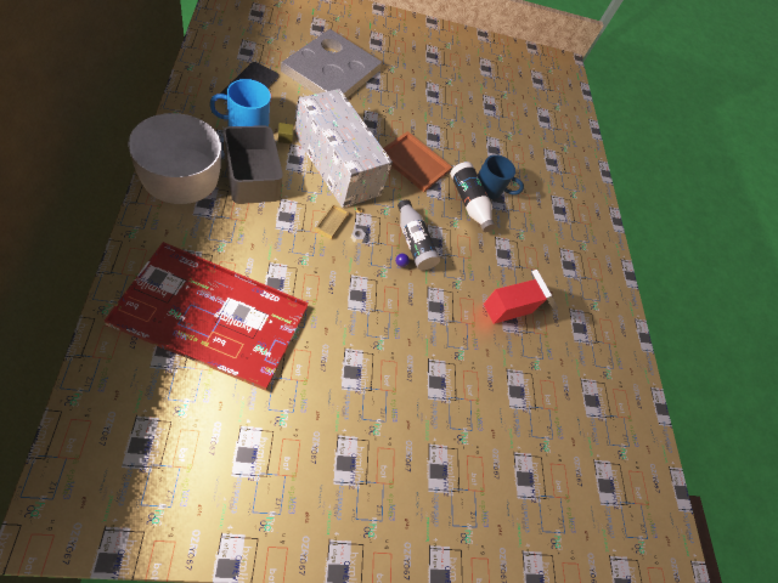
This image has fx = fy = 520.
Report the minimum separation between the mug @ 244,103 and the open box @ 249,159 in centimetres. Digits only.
2.2
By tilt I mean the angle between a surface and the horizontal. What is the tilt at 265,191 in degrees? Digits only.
90
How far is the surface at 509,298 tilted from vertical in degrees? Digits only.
90
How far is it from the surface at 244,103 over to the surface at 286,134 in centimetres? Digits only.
12.1
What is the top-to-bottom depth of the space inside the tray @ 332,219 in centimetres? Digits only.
0.9
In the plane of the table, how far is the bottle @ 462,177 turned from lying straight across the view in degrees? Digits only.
72
